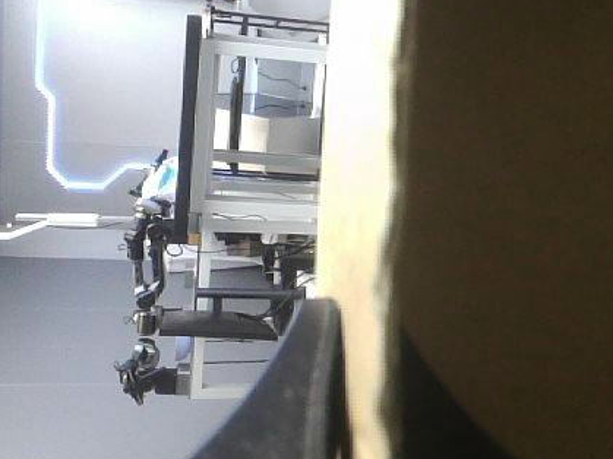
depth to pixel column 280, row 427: 8.2 cm
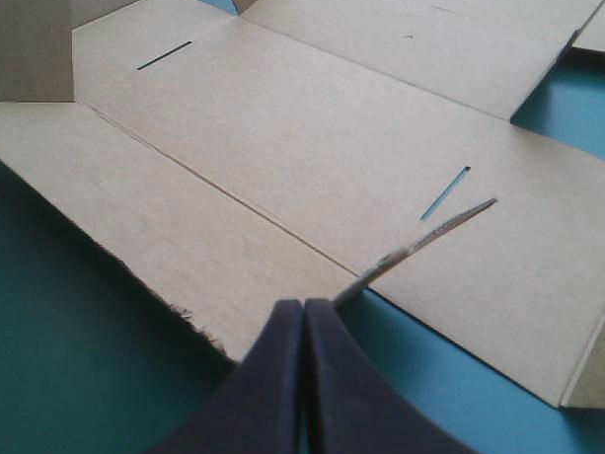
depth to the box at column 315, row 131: 37.1 cm
